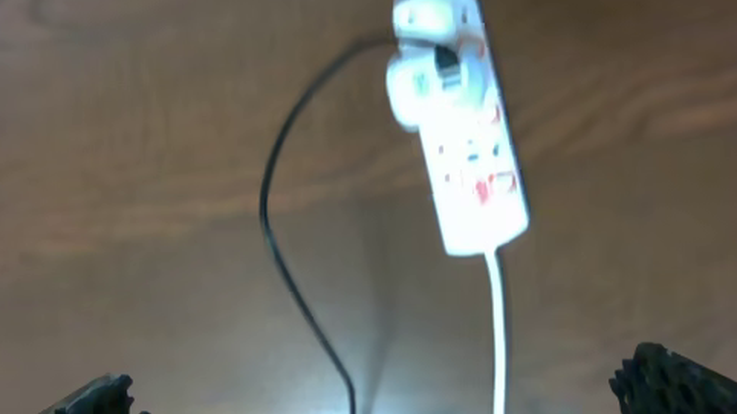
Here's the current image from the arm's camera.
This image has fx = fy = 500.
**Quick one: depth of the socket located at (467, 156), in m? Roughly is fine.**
0.38 m

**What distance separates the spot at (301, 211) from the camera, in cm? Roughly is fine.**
43 cm

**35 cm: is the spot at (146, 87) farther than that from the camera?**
yes

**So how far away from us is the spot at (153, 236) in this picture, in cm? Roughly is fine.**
45 cm

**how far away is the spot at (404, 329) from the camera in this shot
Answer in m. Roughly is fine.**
0.40 m

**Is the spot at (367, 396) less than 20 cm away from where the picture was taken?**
no

